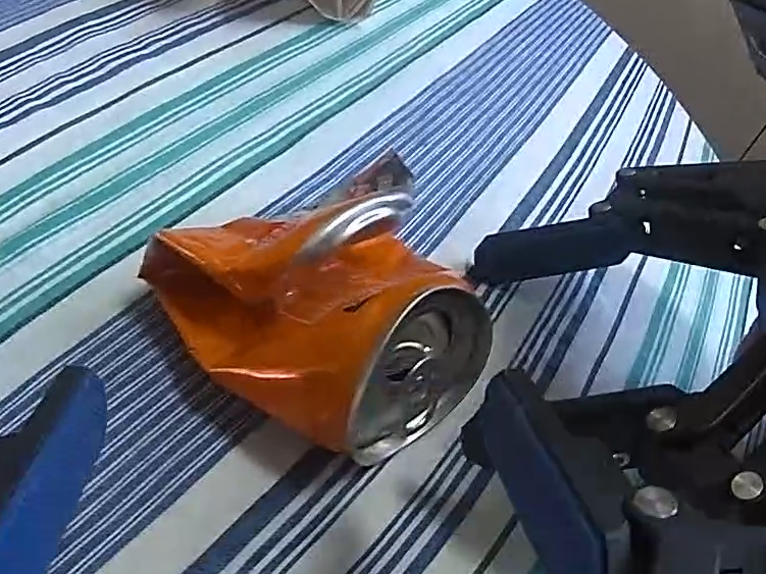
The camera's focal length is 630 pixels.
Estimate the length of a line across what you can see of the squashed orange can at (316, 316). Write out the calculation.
True span ≈ 5.9 cm
Endpoints: (217, 382), (413, 253)
Span in the image = √((413 - 217)² + (382 - 253)²) = 235 px
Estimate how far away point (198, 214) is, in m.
0.211
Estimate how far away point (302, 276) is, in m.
0.150
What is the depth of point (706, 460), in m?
0.094
